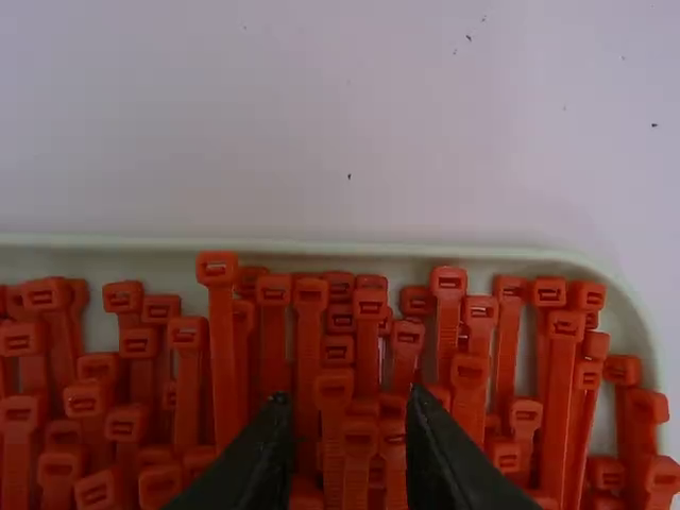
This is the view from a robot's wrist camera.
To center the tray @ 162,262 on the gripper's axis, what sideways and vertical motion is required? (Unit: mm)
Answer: 52 left and 21 up
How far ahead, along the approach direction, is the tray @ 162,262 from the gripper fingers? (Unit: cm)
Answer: 3.3
